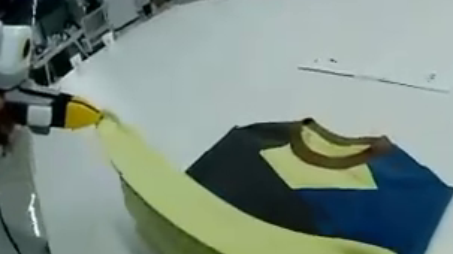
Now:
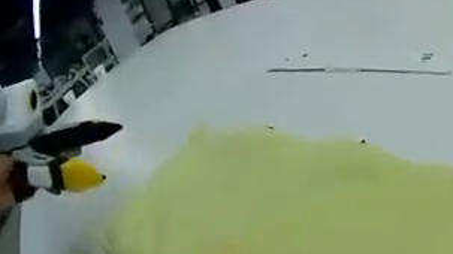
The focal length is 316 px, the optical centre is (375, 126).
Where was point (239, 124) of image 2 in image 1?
[281, 111]
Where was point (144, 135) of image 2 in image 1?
[181, 108]
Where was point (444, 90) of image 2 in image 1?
[443, 106]
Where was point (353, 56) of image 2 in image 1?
[372, 67]
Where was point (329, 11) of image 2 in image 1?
[347, 18]
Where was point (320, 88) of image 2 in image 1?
[347, 91]
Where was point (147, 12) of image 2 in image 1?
out of view
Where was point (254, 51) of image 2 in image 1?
[281, 46]
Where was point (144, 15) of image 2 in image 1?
out of view
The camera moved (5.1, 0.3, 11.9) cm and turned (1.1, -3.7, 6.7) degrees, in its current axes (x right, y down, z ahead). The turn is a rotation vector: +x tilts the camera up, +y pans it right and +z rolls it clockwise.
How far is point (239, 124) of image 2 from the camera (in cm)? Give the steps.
In image 1: (281, 111)
Lens distortion: too large to triangulate
Depth ≈ 36.8 cm
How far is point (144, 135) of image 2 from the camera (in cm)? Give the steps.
In image 1: (181, 108)
Lens distortion: too large to triangulate
Depth ≈ 43.2 cm
